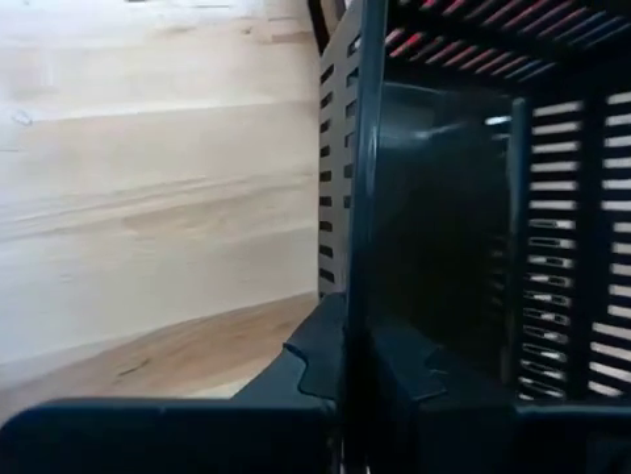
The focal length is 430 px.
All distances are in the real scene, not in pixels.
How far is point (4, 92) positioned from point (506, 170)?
284 mm

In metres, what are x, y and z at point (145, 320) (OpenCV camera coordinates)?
(-0.105, 0.051, 0.261)

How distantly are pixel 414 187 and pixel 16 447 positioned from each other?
0.171 metres

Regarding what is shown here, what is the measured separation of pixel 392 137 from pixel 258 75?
0.160 meters

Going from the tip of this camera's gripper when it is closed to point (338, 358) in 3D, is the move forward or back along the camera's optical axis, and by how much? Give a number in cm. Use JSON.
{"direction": "back", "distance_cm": 3.9}

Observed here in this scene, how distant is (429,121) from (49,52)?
0.235 metres

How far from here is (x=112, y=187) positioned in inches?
10.40

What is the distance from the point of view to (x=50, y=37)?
0.262 meters

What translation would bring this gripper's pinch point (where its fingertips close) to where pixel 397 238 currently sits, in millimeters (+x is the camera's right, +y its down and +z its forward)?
(25, -19, 74)

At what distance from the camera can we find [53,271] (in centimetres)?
24.9

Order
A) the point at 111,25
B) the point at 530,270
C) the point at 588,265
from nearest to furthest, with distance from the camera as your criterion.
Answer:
the point at 588,265
the point at 530,270
the point at 111,25

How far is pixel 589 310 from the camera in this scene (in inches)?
7.04

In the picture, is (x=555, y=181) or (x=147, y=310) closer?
(x=555, y=181)

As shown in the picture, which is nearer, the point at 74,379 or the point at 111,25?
the point at 74,379

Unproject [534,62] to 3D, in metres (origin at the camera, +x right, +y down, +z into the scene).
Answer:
(0.095, -0.076, 0.184)

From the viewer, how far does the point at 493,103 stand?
0.656 ft

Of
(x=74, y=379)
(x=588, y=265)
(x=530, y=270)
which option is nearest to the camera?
(x=588, y=265)

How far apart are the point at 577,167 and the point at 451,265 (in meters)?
0.070

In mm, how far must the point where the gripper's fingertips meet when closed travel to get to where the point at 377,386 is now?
33

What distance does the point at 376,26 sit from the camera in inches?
3.99

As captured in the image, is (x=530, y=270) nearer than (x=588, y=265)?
No

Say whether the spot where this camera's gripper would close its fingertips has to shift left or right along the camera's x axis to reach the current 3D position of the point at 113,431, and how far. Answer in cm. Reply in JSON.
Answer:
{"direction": "left", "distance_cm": 2.7}

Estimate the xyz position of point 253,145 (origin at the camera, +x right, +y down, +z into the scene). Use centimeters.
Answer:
(-4.3, -6.4, 29.7)

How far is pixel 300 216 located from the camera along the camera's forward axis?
30.3 cm

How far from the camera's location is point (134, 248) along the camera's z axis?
26.4 cm

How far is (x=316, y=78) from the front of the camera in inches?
12.62

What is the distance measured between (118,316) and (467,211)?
0.681ft
